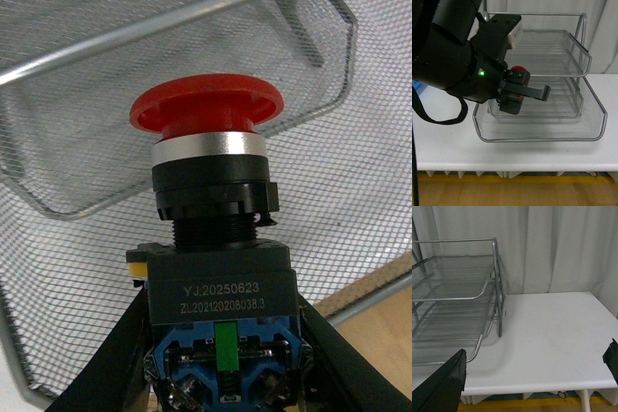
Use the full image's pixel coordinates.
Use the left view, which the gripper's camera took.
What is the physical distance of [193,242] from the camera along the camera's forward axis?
83mm

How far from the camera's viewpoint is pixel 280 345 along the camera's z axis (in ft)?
0.257

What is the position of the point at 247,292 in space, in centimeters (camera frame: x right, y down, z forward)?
(0.9, 1.8, 7.6)

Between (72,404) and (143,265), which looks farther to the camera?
(143,265)

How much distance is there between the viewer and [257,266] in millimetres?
77

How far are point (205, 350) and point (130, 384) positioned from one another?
0.060 ft

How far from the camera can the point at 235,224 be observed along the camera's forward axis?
3.26 inches

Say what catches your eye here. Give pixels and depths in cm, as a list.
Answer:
- button (212, 263): 7.6 cm

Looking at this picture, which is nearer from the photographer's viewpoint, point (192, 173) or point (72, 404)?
point (72, 404)

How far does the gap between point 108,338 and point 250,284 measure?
32 millimetres

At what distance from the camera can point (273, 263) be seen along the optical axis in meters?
0.077

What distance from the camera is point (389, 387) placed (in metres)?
0.067

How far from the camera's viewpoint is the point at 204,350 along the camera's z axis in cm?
7.8

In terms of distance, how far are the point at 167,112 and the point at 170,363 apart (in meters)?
0.056

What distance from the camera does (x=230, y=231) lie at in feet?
0.271

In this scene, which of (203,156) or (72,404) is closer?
(72,404)

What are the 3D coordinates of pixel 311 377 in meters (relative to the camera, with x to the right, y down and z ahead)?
(0.023, 0.038, 0.080)
